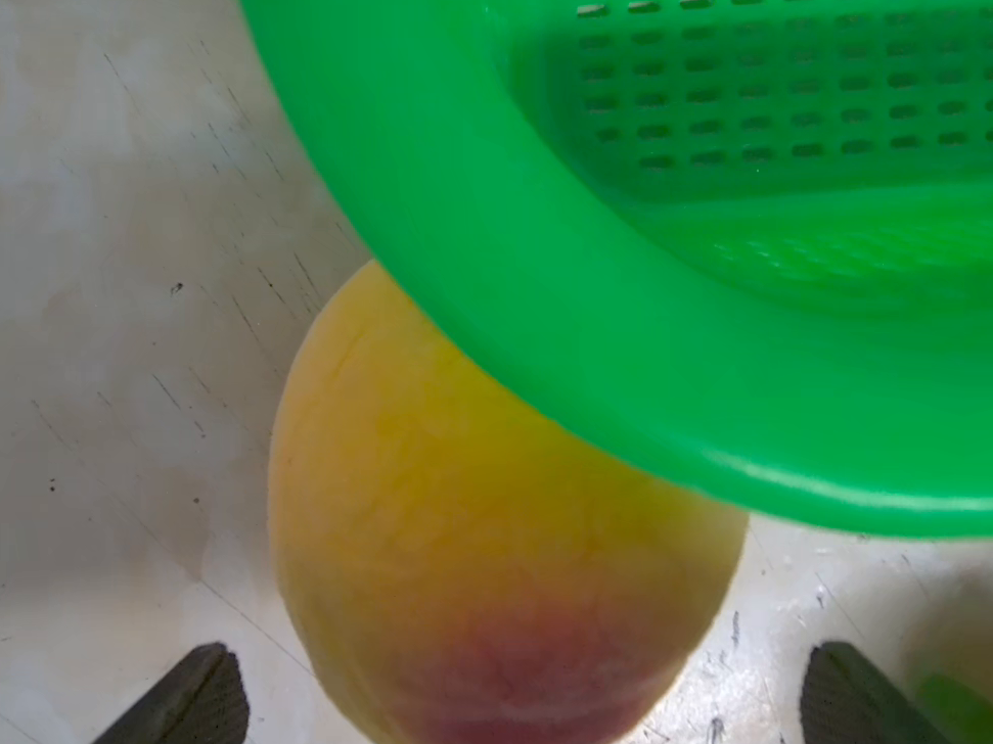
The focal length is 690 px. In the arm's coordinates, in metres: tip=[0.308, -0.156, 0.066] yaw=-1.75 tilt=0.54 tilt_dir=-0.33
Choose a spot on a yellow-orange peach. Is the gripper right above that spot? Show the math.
Yellow-orange peach: pixel (481, 560)
Where the gripper would land: (511, 689)
Offset right in the picture ≈ -0.006 m
Offset up in the picture ≈ 0.021 m
Picture right, in the arm's axes = (cos(yaw), sin(yaw)) = (cos(-1.75), sin(-1.75)) = (-0.178, -0.984)
Picture up, in the arm's axes = (-sin(yaw), cos(yaw)) = (0.984, -0.178)
Move = offset right × picture right + offset up × picture up = -0.006 × (-0.178, -0.984) + 0.021 × (0.984, -0.178) = (0.022, 0.002) m
New position = tip + move = (0.308, -0.156) + (0.022, 0.002) = (0.330, -0.154) m
Distance to move = √(0.022² + 0.002²) = 0.022 m
Lined up (within 0.02 m)? 0.022 ≥ 0.02, so no
